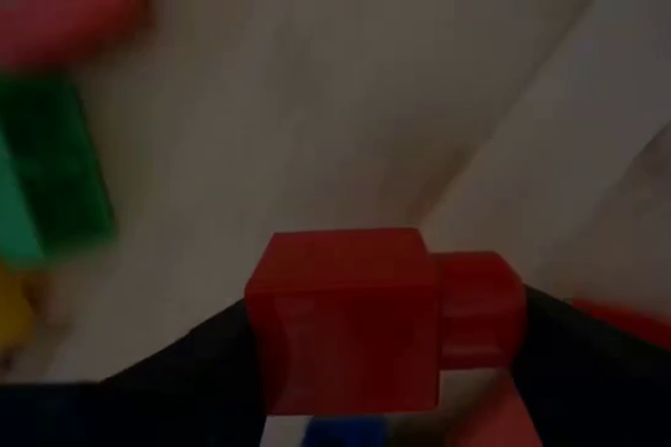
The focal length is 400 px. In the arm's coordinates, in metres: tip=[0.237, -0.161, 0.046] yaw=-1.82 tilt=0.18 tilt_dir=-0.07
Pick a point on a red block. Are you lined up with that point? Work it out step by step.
Red block: at (348, 316)
Spot straight below the gripper: (394, 297)
Gap right in the image ≈ -0.011 m
Gap up in the image ≈ 0.007 m, after correcting for the viewing angle (in raw pixels, the point is below the landing spot)
Image right, in the arm's axes = (cos(yaw), sin(yaw)) = (cos(-1.82), sin(-1.82)) = (-0.247, -0.969)
Image up, in the arm's axes = (-sin(yaw), cos(yaw)) = (0.969, -0.247)
Move = gap right · image right + gap up · image up = -0.011 · (-0.247, -0.969) + 0.007 · (0.969, -0.247) = (0.009, 0.009) m
Target = tip + move = (0.237, -0.161) + (0.009, 0.009) = (0.246, -0.152) m
Distance to move = √(0.009² + 0.009²) = 0.013 m
Lined up (within 0.02 m)? 0.013 < 0.02, so yes
